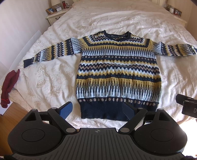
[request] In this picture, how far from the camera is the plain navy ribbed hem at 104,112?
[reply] 33.6 centimetres from the camera.
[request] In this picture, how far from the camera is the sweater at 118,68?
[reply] 38.6 centimetres from the camera.
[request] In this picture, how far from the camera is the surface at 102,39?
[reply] 51.1 centimetres from the camera.
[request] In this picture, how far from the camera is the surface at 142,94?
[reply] 32.8 centimetres from the camera.
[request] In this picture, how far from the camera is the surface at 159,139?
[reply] 4.3 centimetres from the camera.
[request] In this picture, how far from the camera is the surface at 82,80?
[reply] 39.2 centimetres from the camera.
